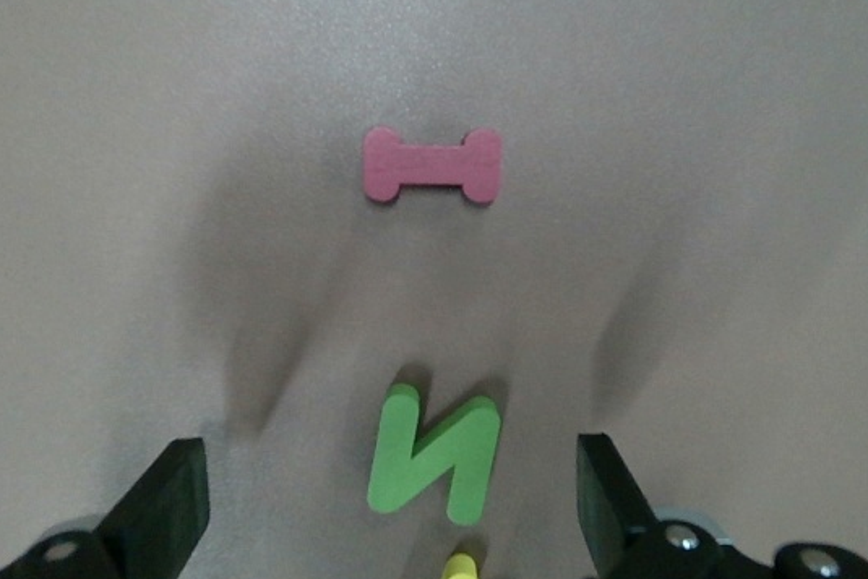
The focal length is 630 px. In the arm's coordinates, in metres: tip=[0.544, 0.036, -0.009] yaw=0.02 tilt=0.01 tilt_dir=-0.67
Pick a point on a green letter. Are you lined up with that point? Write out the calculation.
Green letter: pixel (432, 454)
Going straight down, the gripper lands at: (393, 445)
Error right in the image ≈ 0.010 m
Error up in the image ≈ 0.000 m
Image right, in the arm's axes = (cos(yaw), sin(yaw)) = (cos(0.02), sin(0.02)) = (1.000, 0.020)
Image up, in the arm's axes = (-sin(yaw), cos(yaw)) = (-0.020, 1.000)
Move = error right × image right + error up × image up = 0.010 × (1.000, 0.020) + 0.000 × (-0.020, 1.000) = (0.010, 0.000) m
New position = tip + move = (0.544, 0.036) + (0.010, 0.000) = (0.554, 0.036) m
Distance to move = √(0.010² + 0.000²) = 0.010 m
Lined up (within 0.02 m)? 0.010 < 0.02, so yes
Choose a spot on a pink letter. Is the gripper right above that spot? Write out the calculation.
Pink letter: pixel (432, 166)
Going straight down, the gripper lands at: (393, 445)
Error right in the image ≈ 0.011 m
Error up in the image ≈ 0.073 m
Image right, in the arm's axes = (cos(yaw), sin(yaw)) = (cos(0.02), sin(0.02)) = (1.000, 0.020)
Image up, in the arm's axes = (-sin(yaw), cos(yaw)) = (-0.020, 1.000)
Move = error right × image right + error up × image up = 0.011 × (1.000, 0.020) + 0.073 × (-0.020, 1.000) = (0.010, 0.073) m
New position = tip + move = (0.544, 0.036) + (0.010, 0.073) = (0.554, 0.109) m
Distance to move = √(0.010² + 0.073²) = 0.074 m
Lined up (within 0.02 m)? 0.074 ≥ 0.02, so no
